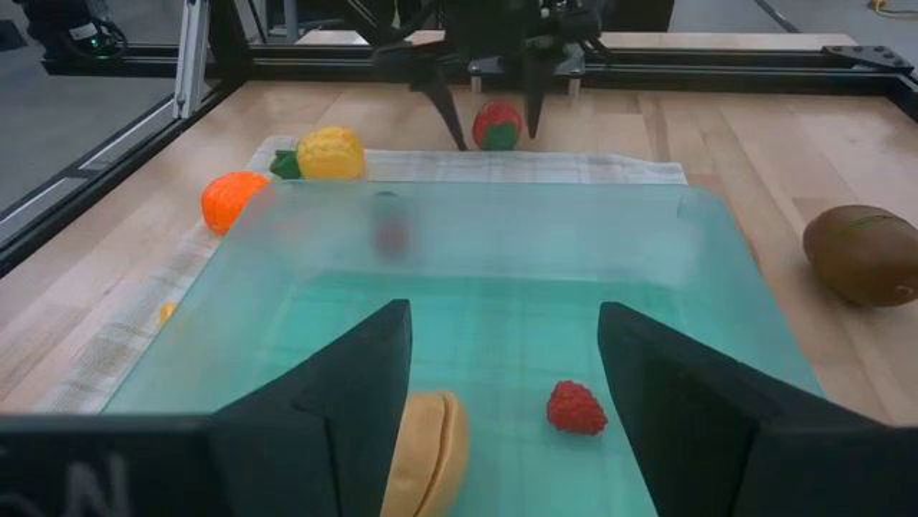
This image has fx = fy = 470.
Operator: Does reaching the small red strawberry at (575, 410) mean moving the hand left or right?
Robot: right
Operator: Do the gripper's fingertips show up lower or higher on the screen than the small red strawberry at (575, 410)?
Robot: higher
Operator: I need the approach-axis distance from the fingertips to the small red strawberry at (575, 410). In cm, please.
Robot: ~7.7cm
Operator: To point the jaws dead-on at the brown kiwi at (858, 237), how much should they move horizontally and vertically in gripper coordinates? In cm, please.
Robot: right by 21.6cm / down by 2.5cm
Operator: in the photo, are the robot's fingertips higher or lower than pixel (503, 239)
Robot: lower
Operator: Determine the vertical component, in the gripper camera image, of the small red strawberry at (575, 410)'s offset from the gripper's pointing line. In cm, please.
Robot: down by 8.3cm
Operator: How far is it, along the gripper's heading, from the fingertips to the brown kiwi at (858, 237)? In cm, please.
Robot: ~15.2cm
